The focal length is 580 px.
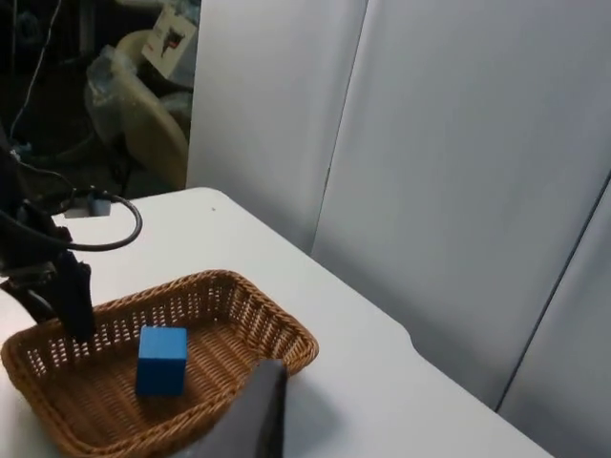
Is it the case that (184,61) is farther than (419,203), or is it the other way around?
(184,61)

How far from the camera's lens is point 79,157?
2759 mm

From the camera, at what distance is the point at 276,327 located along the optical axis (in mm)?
719

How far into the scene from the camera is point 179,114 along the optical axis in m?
2.318

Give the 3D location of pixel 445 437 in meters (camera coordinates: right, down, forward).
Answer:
(0.165, 0.225, 0.686)

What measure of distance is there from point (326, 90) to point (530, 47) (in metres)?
0.337

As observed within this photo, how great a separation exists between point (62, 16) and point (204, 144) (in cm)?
235.4

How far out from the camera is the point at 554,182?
699mm

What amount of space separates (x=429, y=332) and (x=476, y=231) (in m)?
0.182

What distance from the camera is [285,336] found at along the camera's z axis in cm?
70.8

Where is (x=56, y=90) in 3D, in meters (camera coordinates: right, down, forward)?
(-1.357, -0.854, 3.221)

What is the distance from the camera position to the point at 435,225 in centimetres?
83.6

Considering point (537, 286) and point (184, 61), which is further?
point (184, 61)

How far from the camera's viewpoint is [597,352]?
699mm

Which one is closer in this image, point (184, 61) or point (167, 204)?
point (167, 204)

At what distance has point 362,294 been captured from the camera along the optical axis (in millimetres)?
969

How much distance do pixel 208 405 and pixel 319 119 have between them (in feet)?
1.797

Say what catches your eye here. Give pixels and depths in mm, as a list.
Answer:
- basket (287, 336): 706 mm
